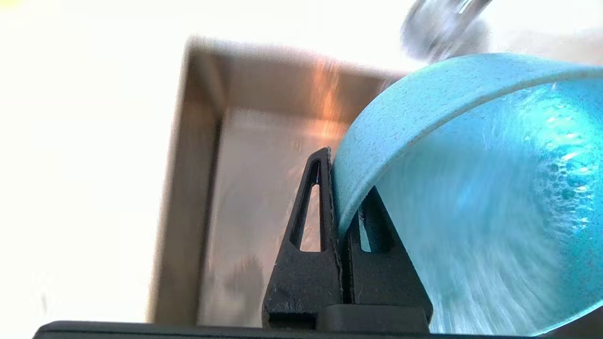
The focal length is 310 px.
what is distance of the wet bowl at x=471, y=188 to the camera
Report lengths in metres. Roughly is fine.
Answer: 0.15 metres
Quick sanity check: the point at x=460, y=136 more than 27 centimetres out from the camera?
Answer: no
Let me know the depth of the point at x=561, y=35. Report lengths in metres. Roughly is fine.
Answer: 0.41 metres
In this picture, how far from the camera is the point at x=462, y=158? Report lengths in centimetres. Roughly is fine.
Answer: 15 centimetres
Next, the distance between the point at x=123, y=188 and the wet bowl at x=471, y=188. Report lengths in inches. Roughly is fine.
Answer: 11 inches
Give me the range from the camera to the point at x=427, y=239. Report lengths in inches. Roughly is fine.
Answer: 6 inches
